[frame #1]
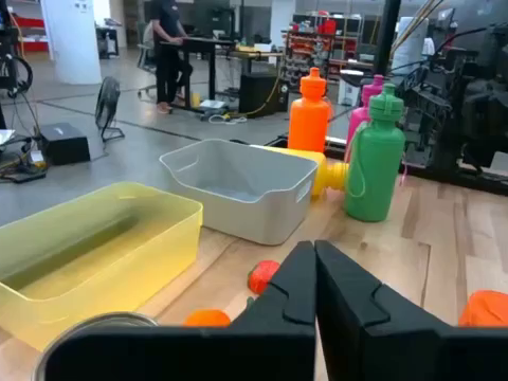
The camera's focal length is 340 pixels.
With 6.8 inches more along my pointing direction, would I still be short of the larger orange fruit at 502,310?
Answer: No.
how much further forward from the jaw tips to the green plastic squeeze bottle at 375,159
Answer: 14.4 inches.
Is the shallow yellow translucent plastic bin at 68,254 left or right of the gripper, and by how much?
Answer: Left 9.5 inches.
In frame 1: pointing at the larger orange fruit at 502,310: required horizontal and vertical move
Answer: Right 6.5 inches, then down 4.9 inches.
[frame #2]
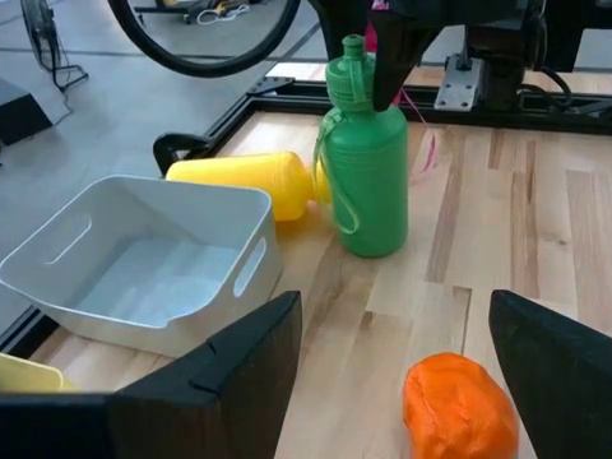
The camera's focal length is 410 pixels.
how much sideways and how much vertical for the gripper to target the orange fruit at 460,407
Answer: Right 1.8 inches, then down 4.6 inches.
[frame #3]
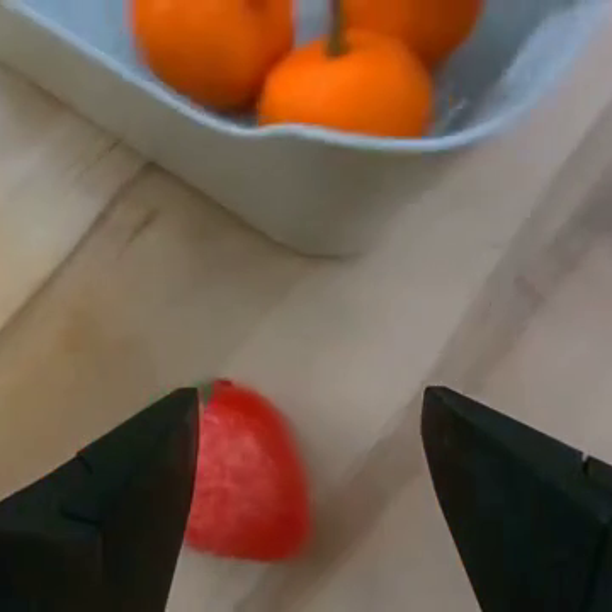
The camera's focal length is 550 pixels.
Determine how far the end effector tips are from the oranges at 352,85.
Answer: 2.8 inches.
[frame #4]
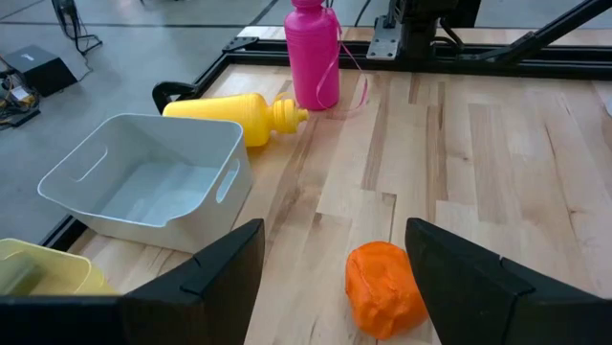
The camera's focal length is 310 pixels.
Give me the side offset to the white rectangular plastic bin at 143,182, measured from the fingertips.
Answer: Left 9.2 inches.
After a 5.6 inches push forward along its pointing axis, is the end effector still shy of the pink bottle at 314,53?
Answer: Yes.
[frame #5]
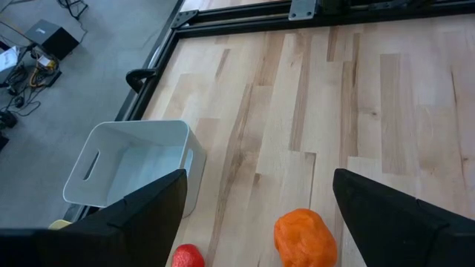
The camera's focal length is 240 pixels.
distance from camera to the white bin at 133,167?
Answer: 17.6 inches.
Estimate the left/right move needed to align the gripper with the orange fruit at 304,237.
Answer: Right 2.3 inches.
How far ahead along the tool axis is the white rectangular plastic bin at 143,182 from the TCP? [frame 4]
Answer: 11.4 inches.
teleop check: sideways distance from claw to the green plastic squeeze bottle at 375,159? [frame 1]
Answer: Right 4.5 inches.
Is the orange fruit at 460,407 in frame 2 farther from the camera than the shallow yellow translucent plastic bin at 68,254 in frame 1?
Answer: No.
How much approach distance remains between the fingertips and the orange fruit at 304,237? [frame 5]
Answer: 4.2 inches.
